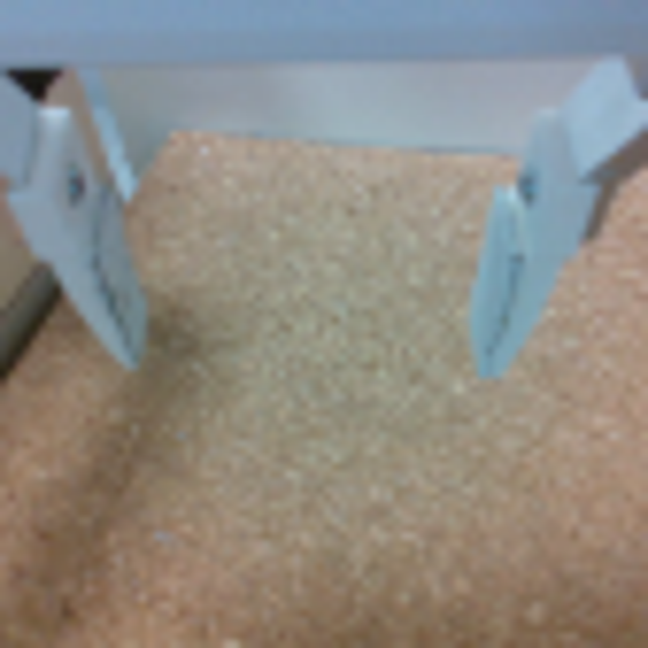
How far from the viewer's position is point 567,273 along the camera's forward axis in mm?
379

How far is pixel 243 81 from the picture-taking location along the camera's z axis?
45.5cm

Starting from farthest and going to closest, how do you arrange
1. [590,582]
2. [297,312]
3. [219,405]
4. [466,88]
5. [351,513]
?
[466,88] > [297,312] > [219,405] > [351,513] > [590,582]

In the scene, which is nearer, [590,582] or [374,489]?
[590,582]

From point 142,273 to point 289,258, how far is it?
0.242ft

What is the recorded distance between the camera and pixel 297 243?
1.354 ft

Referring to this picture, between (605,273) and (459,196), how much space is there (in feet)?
0.291

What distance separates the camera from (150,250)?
0.418 metres

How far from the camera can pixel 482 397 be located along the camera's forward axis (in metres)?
0.335

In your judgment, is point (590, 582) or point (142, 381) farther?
point (142, 381)

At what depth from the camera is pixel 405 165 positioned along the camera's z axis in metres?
0.447

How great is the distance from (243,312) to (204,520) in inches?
4.29

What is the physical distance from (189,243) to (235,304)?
54mm

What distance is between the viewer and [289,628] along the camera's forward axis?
278 millimetres

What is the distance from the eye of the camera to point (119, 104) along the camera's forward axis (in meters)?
0.469

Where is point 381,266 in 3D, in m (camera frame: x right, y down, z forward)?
(0.024, -0.029, 0.395)

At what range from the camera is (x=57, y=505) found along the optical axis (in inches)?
12.65

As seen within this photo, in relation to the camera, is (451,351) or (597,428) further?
(451,351)

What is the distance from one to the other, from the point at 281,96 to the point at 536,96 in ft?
0.456

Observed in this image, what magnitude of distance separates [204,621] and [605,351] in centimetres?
19.4

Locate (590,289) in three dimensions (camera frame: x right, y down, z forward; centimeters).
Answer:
(11.7, -1.6, 36.9)

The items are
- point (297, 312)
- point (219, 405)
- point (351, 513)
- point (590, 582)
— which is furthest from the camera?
point (297, 312)

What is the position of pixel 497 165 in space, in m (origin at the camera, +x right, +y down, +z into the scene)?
(0.089, -0.086, 0.437)
